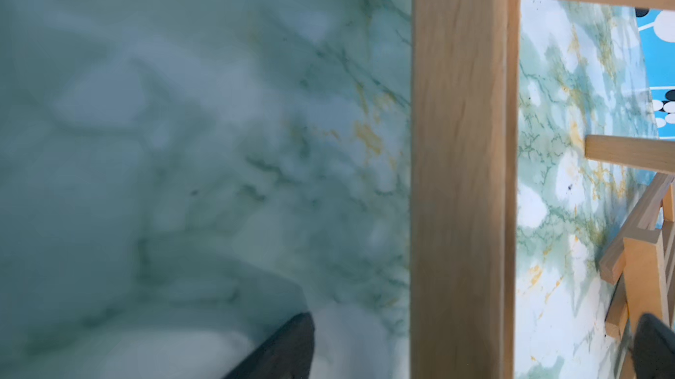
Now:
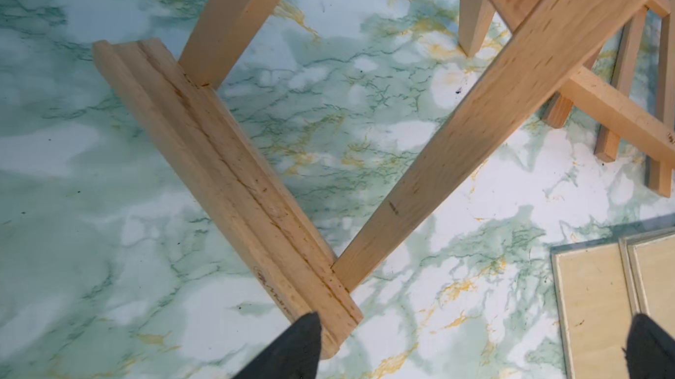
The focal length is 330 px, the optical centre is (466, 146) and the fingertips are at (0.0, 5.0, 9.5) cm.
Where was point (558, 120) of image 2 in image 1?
[614, 275]
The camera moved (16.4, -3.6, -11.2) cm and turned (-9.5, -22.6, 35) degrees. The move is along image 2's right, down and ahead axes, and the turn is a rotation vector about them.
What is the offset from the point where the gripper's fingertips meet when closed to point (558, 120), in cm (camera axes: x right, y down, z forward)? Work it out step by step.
Same point in image 1: (614, 275)
Lens distortion: small
Without the rotation = (614, 275) rotated by (9.5, 22.6, -35) degrees = (854, 64)
Shift in x = 854 - 558 = 296 px
Pixels from centre = 854 - 466 = 388 px
Depth = (focal length * move right - pixels from centre * move ahead) / shift = (330 * 16.4 - 388 * (-11.2)) / 296 = (5412 - (-4345.6)) / 296 = 9757.6 / 296 = 33.0 cm
Right of the camera: about 9.1 cm
Down from the camera: about -2.4 cm
From the fingertips = (right, down, depth) - fingertips = (9.1, -2.4, 33.0) - (0.0, 5.0, 9.5) = (9.1, -7.4, 23.5) cm
Between the fingers? no
